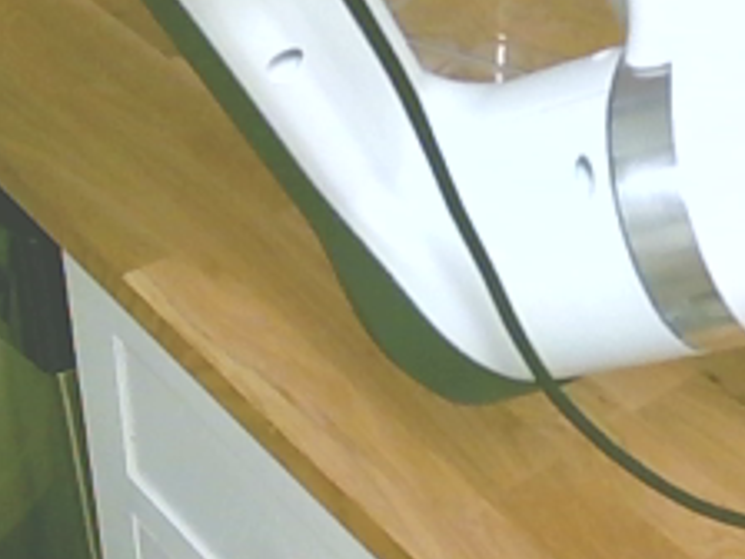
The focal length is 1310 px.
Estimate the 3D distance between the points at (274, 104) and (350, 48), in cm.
2.8
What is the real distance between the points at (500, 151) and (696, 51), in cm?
6.4
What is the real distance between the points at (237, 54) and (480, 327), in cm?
10.8
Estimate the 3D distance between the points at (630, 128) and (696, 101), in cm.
2.0
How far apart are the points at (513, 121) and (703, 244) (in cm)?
7.2
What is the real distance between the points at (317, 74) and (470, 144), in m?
0.056
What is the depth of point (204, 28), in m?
0.332
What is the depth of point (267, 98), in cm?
34.8
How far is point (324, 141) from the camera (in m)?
0.360
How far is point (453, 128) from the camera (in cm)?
39.1
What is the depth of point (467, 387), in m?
0.414
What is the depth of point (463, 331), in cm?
39.0
